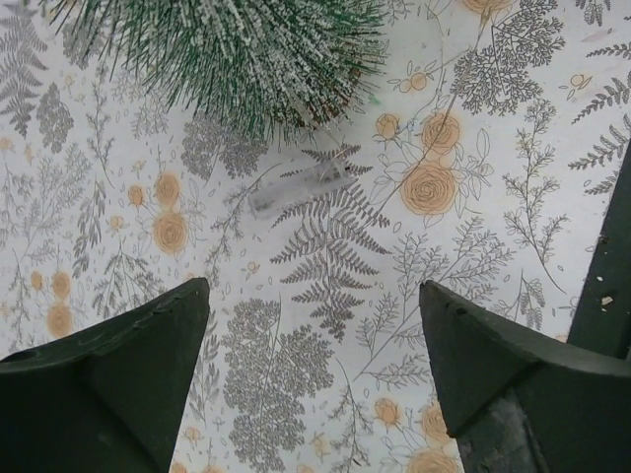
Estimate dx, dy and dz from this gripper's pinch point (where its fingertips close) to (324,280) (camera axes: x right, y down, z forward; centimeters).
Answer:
(0.8, 1.3, 16.4)

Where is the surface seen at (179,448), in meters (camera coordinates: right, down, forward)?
(-0.132, 0.202, 0.368)

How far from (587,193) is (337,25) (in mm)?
193

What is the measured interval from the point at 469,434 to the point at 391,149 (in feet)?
0.743

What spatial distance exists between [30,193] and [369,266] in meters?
0.397

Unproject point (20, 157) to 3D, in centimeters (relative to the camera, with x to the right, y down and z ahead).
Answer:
(-34.1, -9.5, 43.6)

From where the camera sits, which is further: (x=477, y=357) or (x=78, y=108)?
(x=78, y=108)

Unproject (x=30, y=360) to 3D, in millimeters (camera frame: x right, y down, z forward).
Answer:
(-53, 22, 70)

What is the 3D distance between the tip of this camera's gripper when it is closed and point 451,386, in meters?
0.060

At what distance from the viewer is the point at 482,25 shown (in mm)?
268

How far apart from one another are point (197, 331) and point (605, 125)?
0.902ft

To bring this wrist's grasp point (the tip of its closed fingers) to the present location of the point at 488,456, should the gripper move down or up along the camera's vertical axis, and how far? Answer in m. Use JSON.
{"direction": "down", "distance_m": 0.032}

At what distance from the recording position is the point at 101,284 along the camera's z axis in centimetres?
39.8

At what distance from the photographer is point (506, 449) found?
0.269 ft

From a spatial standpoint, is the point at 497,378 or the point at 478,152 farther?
the point at 478,152

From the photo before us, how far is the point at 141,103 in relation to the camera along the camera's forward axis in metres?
0.374

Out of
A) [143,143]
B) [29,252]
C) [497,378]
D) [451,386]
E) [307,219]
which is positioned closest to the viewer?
[497,378]

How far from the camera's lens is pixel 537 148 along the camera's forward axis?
0.849ft

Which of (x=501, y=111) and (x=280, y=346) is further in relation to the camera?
(x=280, y=346)

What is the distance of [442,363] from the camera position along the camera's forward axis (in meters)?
0.122

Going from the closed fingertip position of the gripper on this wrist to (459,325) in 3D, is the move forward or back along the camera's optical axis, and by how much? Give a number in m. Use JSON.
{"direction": "back", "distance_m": 0.041}

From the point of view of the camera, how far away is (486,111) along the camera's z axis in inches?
10.59

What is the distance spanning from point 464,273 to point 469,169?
7.4cm

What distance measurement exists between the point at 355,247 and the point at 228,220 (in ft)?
0.389

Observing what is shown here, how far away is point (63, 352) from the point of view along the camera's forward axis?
7.6 centimetres

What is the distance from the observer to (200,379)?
14.07 inches

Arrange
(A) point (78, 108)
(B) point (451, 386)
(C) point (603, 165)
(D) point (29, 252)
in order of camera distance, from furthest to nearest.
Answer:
(D) point (29, 252) > (A) point (78, 108) > (C) point (603, 165) > (B) point (451, 386)
